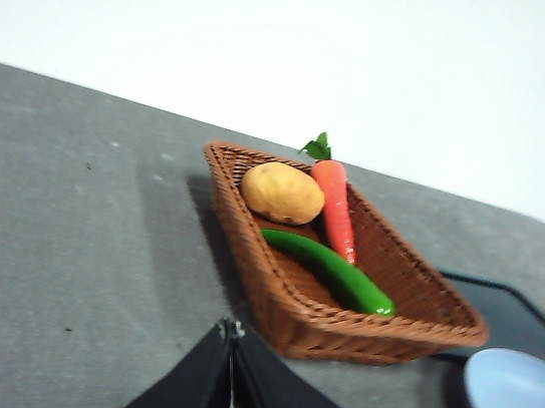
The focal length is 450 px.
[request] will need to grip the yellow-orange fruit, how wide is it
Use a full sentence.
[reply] From the image, the width of the yellow-orange fruit is estimated at 0.061 m.
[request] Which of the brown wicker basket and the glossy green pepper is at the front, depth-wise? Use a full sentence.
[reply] Of the two, the brown wicker basket and the glossy green pepper, the one nearest the camera is the brown wicker basket.
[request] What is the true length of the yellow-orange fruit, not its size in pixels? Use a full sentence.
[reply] Measured end to end, the yellow-orange fruit is approximately 0.091 m.
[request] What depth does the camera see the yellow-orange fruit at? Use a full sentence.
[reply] Relative to the camera, the yellow-orange fruit sits at a depth of 0.472 m.
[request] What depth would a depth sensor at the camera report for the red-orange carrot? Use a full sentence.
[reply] From the viewpoint of this photo, the red-orange carrot is 0.498 m away.
